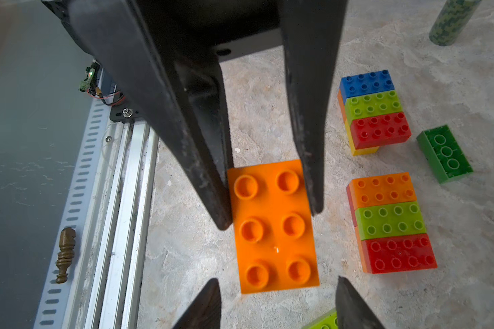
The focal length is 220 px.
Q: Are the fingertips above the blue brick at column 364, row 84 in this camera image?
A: no
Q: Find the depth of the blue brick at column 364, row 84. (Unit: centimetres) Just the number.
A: 30
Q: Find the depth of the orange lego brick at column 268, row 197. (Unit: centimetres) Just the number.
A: 9
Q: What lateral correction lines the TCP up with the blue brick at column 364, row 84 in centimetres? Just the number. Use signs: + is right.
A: +12
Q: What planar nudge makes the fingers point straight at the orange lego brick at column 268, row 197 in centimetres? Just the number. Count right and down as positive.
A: (+0, -3)
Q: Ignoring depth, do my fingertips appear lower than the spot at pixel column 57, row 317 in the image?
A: no
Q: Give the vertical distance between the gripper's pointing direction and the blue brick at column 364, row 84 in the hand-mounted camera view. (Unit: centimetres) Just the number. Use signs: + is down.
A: -4
